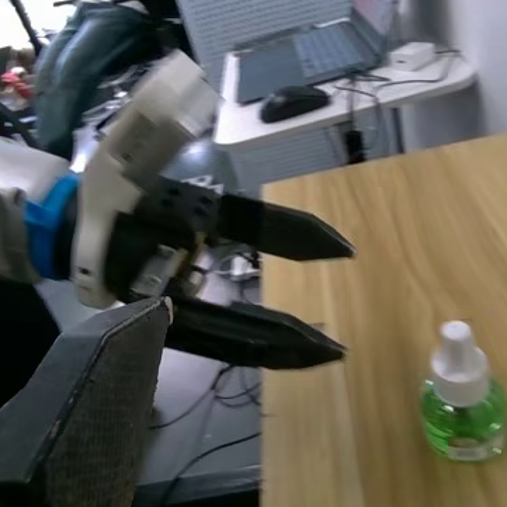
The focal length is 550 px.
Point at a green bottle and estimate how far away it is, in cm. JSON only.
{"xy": [461, 400], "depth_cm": 27.6}
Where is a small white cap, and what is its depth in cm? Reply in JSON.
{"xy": [461, 367], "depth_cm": 27.2}
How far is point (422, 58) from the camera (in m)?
0.882
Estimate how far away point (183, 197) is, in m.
0.260
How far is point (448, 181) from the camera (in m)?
0.525
